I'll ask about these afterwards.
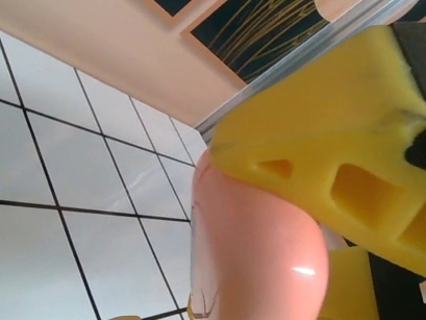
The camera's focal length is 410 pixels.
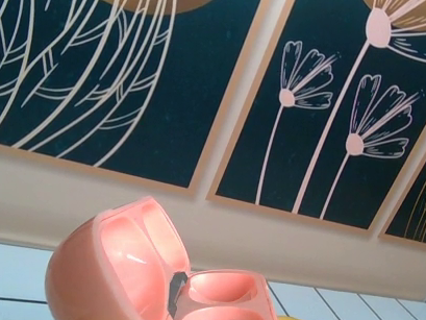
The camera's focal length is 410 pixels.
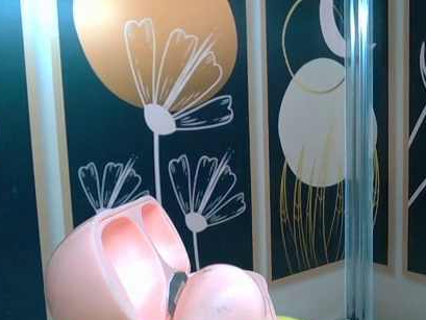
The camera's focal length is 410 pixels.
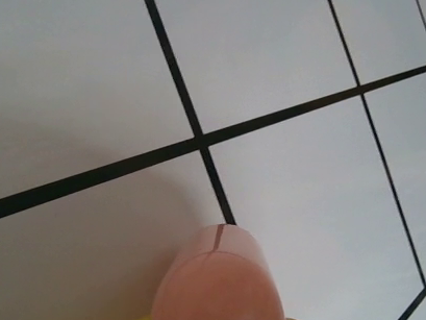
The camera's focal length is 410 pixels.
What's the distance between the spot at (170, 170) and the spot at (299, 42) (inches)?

~3.4 inches

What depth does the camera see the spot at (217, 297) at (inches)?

~2.5 inches

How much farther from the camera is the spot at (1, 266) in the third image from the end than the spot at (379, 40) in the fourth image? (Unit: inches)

9.7 inches

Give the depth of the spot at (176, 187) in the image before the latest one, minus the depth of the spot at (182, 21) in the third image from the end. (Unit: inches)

5.3 inches

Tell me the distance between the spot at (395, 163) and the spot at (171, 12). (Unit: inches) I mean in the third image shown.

~20.0 inches

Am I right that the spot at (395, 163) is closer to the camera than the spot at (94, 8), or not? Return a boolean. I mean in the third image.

false

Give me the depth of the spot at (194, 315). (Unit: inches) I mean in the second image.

~2.9 inches

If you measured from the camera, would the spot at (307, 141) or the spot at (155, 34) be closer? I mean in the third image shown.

the spot at (155, 34)

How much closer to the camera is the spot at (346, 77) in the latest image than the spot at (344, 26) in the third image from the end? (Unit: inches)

15.0 inches

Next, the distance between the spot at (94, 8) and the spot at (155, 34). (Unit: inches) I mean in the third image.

~3.6 inches

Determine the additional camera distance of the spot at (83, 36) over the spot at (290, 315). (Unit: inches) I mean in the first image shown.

~16.6 inches

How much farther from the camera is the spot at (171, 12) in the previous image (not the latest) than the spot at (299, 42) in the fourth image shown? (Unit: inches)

18.0 inches

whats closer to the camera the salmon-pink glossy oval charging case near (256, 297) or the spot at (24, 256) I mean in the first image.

the salmon-pink glossy oval charging case near (256, 297)

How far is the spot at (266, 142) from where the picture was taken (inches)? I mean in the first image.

~2.7 inches

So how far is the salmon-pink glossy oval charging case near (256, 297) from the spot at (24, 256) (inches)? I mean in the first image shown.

~9.3 inches

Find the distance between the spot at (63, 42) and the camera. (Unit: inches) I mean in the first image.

~18.9 inches

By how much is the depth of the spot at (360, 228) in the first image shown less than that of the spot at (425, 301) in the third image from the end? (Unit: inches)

30.9 inches

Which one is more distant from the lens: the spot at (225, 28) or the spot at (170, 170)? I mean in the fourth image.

the spot at (225, 28)

